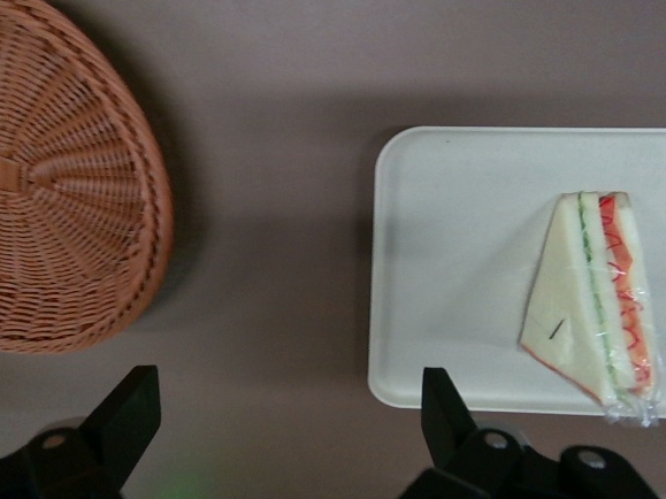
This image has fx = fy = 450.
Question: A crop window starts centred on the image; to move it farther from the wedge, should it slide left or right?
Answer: Left.

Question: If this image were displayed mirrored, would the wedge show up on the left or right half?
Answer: Left.

